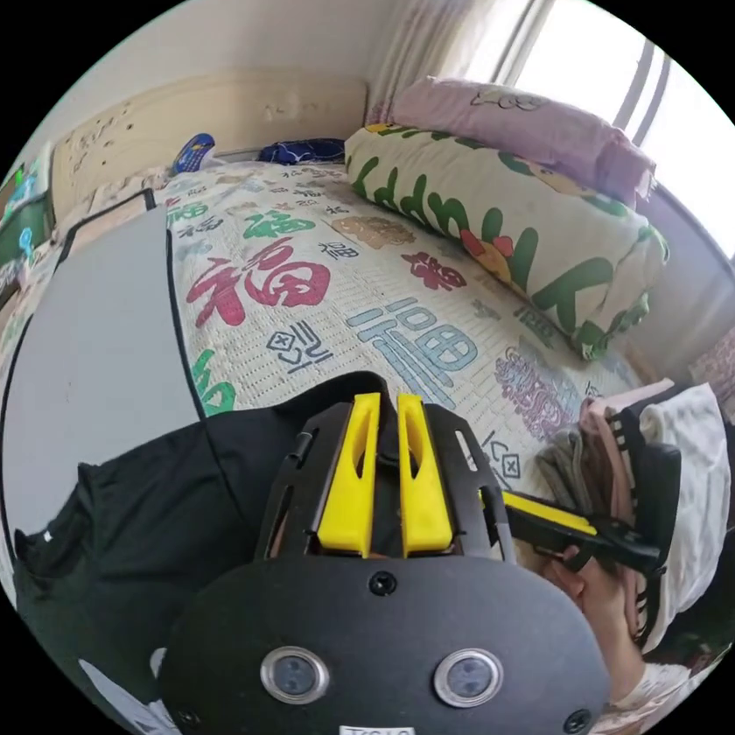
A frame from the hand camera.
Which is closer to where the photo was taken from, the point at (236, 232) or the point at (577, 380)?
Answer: the point at (577, 380)
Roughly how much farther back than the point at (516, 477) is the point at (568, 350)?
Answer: roughly 236 mm
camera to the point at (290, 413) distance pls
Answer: roughly 277 mm
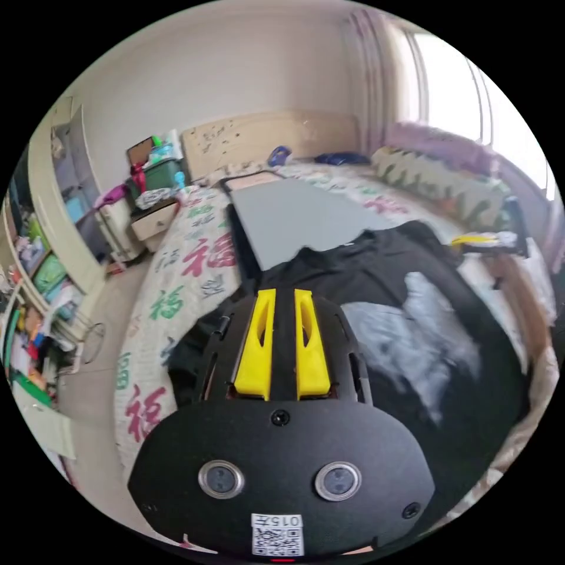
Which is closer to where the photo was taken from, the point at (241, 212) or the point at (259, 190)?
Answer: the point at (241, 212)
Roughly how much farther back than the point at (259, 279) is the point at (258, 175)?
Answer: roughly 994 mm
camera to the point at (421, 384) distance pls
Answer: roughly 205 mm
